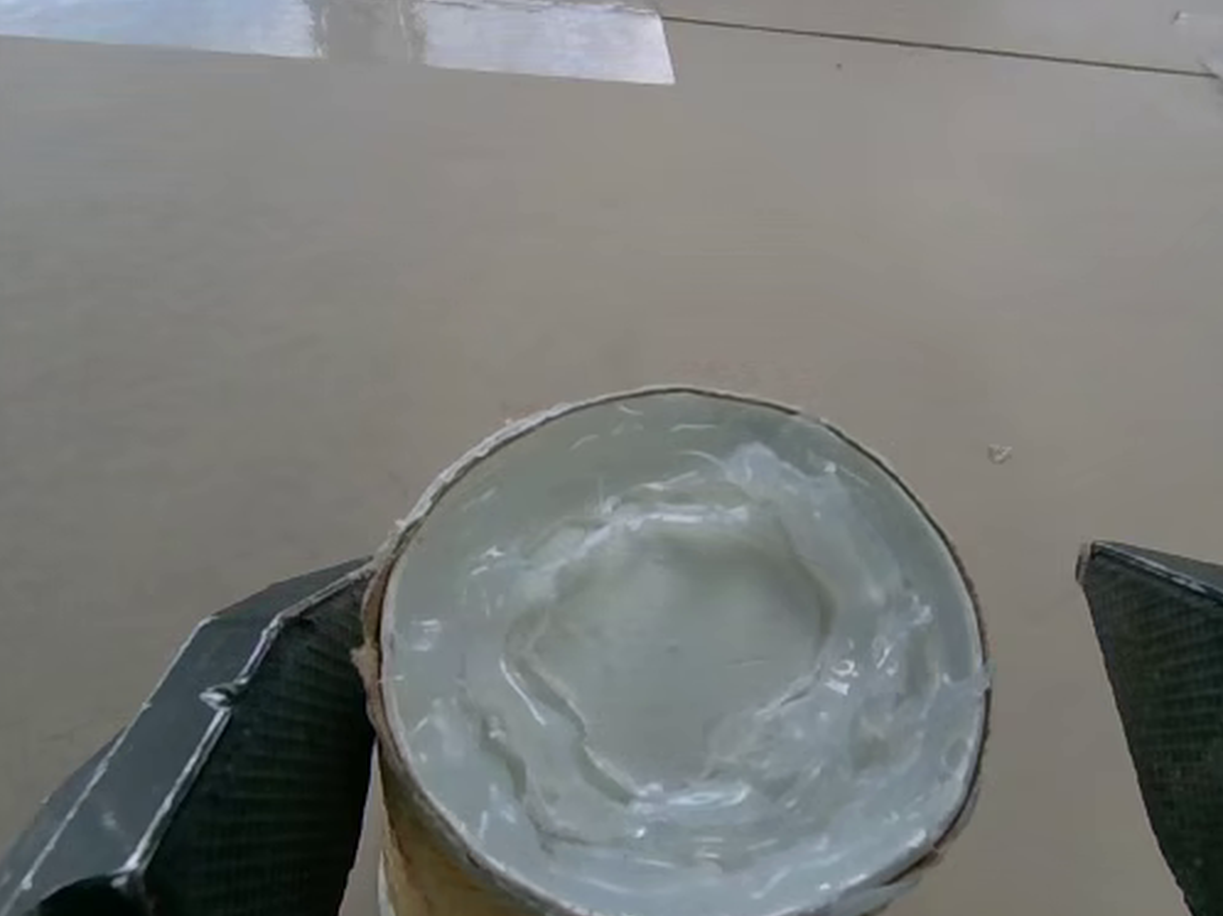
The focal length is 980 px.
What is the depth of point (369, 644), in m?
0.080
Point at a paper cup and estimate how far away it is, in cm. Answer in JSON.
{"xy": [679, 708], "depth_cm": 8.0}
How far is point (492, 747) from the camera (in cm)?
7.5
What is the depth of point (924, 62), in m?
0.257
